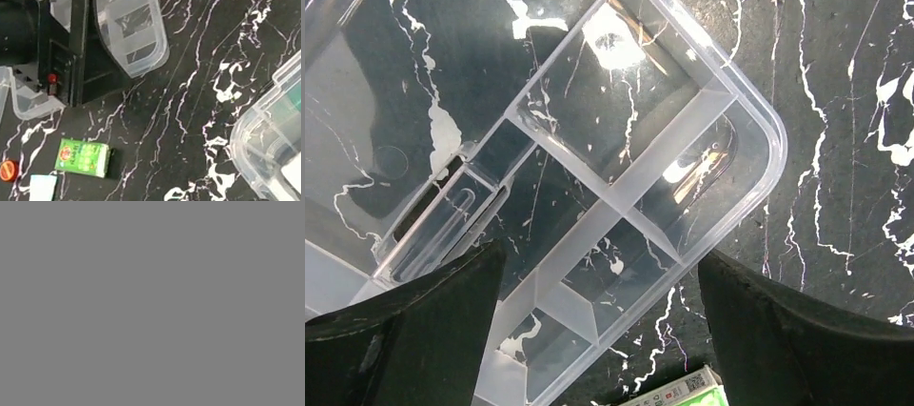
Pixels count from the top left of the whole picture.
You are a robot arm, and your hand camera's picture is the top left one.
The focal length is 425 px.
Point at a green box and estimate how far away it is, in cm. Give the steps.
Position in the image: (82, 158)
Edge pixels: (80, 174), (85, 140)
Size in pixels = sqrt((85 - 80)^2 + (174 - 140)^2) = 34 px
Actual size: about 3.6 cm
Depth = focal length * actual size / size in pixels = 425 * 3.6 / 34 = 45.0 cm
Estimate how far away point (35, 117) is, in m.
0.506
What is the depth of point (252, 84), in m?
0.395
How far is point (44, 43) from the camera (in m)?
0.352
